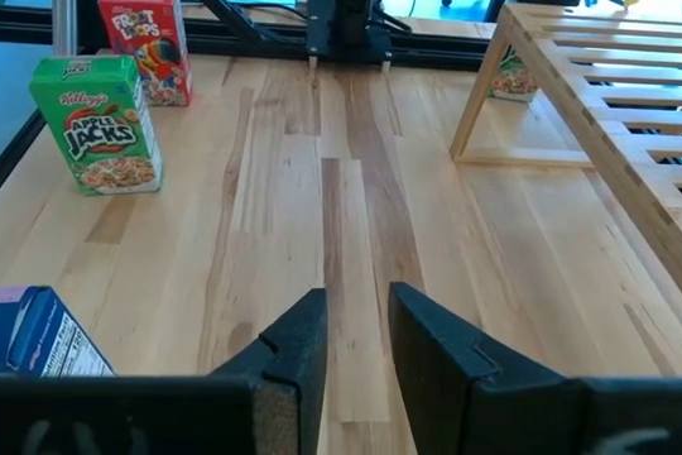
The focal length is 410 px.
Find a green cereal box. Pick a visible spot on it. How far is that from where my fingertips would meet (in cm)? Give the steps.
Where the fingertips would meet: at (362, 298), depth ~ 10.9 cm
Green cereal box: at (85, 87), depth ~ 32.0 cm
Forward = object depth - fingertip depth = 32.0 - 10.9 = 21.1 cm
Right of the fingertips ~ -19.7 cm
Down from the fingertips ~ -12.9 cm
Total distance = sqrt(forward**2 + right**2 + down**2) = sqrt(21.1**2 + (-19.7)**2 + (-12.9)**2) = 31.6 cm
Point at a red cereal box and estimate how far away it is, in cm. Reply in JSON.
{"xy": [144, 20], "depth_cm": 43.0}
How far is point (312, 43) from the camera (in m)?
0.589
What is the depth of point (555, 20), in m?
0.344
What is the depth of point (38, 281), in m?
0.335
